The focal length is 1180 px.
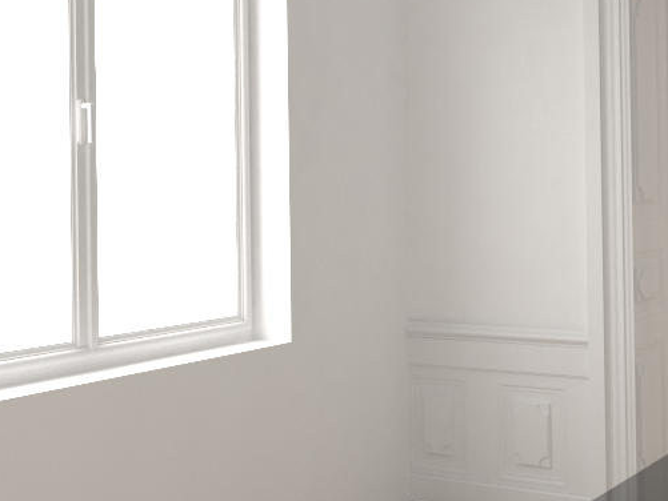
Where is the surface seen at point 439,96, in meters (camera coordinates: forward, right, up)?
(5.17, 0.47, 0.68)

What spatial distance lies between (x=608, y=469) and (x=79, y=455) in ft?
7.24

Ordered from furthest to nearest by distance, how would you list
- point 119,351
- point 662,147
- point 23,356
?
point 662,147 > point 119,351 > point 23,356

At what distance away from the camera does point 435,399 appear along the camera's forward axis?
524 centimetres

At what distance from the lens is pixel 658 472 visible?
217 cm

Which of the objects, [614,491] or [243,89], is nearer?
[614,491]

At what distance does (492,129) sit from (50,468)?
240 cm

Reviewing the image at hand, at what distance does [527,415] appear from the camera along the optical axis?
4992 mm

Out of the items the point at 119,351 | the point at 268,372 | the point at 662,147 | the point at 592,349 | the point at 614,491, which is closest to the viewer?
the point at 614,491

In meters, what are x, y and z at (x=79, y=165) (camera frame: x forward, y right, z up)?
(3.88, -0.83, 0.28)

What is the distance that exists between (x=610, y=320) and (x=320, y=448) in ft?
4.17

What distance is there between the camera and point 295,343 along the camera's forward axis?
4601mm

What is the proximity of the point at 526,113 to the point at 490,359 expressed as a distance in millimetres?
1061

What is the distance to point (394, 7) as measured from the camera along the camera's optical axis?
516 cm

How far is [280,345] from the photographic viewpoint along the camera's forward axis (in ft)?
14.8

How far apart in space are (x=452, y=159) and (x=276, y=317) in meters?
1.13

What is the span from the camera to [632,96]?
4.81 meters

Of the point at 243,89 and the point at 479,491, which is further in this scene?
the point at 479,491

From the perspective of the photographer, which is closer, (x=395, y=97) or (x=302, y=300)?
(x=302, y=300)

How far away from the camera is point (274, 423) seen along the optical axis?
450cm

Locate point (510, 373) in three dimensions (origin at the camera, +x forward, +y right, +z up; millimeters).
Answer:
(5038, 751, -523)

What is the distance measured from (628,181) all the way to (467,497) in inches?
61.0

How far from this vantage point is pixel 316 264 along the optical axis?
4.71m
